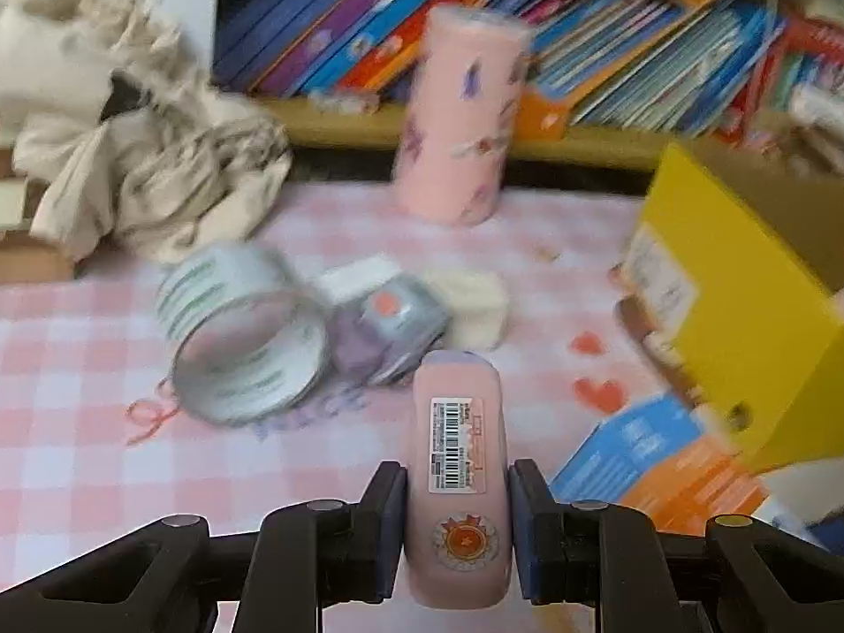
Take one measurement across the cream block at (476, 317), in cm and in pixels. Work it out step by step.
Physical size: about 5.6 cm
Edges: (457, 267), (490, 352)
Size in pixels = sqrt((490 - 457)^2 + (352 - 267)^2) = 91 px
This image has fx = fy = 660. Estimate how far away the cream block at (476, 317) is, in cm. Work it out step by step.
Depth = focal length * physical size / size in pixels = 660 * 5.6 / 91 = 40.6 cm
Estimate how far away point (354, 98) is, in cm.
57.8
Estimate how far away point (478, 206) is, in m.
0.53
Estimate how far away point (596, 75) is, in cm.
65.6
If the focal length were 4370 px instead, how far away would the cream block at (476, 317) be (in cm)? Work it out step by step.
Depth = focal length * physical size / size in pixels = 4370 * 5.6 / 91 = 268.9 cm
